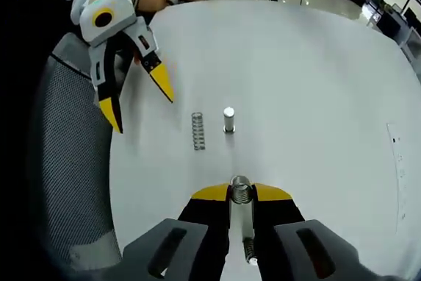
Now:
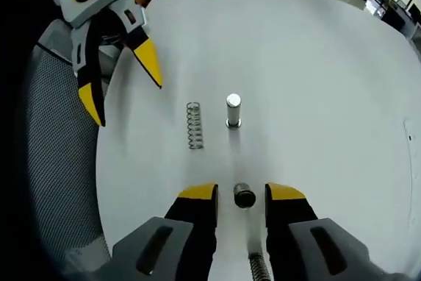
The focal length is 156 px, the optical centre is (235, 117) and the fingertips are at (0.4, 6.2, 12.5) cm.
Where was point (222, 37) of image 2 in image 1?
[222, 55]
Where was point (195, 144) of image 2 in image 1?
[199, 146]
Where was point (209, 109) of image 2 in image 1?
[210, 117]
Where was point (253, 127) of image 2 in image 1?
[247, 132]
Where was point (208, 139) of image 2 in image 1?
[208, 142]
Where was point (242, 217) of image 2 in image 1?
[237, 208]
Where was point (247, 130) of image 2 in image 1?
[242, 135]
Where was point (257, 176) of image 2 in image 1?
[249, 173]
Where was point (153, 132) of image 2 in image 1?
[163, 136]
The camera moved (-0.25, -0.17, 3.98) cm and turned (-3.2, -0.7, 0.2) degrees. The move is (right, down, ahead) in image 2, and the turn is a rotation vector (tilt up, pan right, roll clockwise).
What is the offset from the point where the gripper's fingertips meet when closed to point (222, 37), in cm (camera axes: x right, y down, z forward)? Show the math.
In image 1: (222, 55)
Lens distortion: small
Without the rotation = (222, 55) rotated by (3.2, 0.7, -0.2) degrees = (223, 45)
Parallax in y = 45 − 37 = 8 px, too small to triangulate
Depth ≈ 22.9 cm
Right of the camera ≈ -2.1 cm
Down from the camera ≈ -12.9 cm
Offset = (right, down, depth) − fingertips = (-2.1, -12.9, 22.9) − (0.4, 6.2, 12.5) = (-2.5, -19.1, 10.4) cm
Would the fingertips close on that exact spot? no
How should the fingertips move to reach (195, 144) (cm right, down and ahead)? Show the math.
In image 1: (199, 146)
Lens distortion: small
Without the rotation = (199, 146) rotated by (3.2, 0.7, -0.2) degrees = (201, 137)
Parallax in y = 137 − 144 = -7 px, too small to triangulate
Depth ≈ 16.7 cm
Right of the camera ≈ -4.5 cm
Down from the camera ≈ 3.0 cm
Offset = (right, down, depth) − fingertips = (-4.5, 3.0, 16.7) − (0.4, 6.2, 12.5) = (-4.9, -3.2, 4.2) cm
Would the fingertips close on that exact spot? no
